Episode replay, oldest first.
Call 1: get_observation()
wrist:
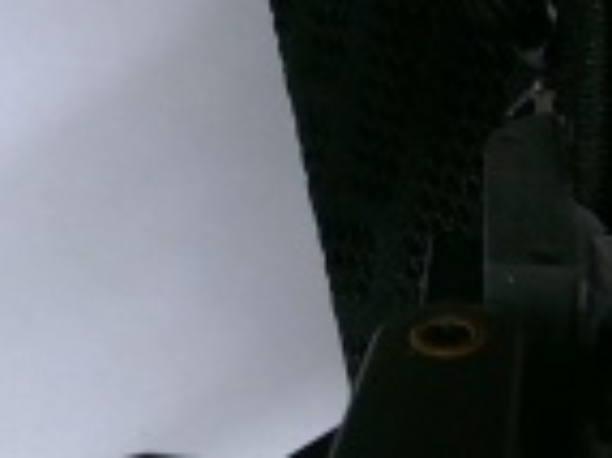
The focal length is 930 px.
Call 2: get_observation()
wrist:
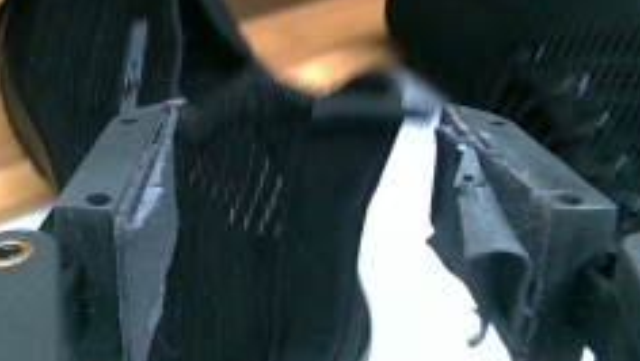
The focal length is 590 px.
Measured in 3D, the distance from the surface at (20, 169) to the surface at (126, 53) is 84 millimeters.
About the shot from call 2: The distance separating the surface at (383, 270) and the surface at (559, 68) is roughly 108 millimeters.
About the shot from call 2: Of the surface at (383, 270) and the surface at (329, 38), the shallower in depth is the surface at (383, 270).
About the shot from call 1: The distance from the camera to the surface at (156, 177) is 216 millimeters.
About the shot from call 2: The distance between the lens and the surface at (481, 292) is 89 millimeters.
